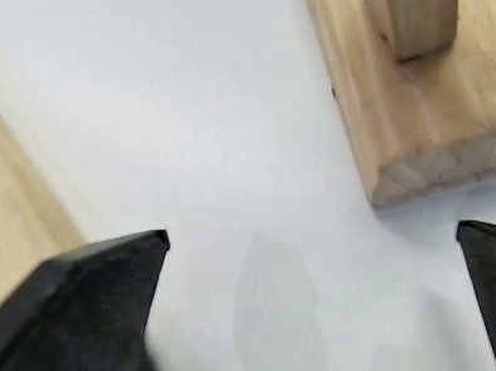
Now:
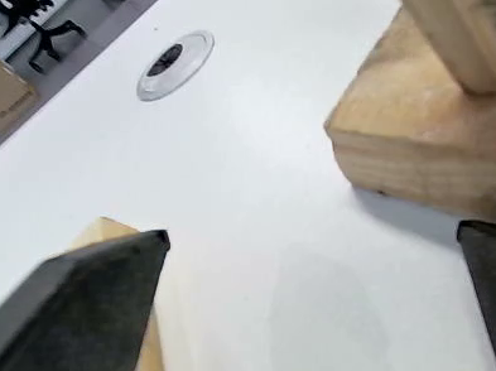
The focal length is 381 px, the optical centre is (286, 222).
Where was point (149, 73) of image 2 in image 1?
out of view
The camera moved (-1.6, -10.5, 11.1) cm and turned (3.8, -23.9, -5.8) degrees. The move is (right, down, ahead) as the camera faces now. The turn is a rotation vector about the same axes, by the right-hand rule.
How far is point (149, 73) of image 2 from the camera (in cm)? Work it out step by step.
In image 1: out of view, so can't triangulate
Depth by eye ≈ 29.3 cm
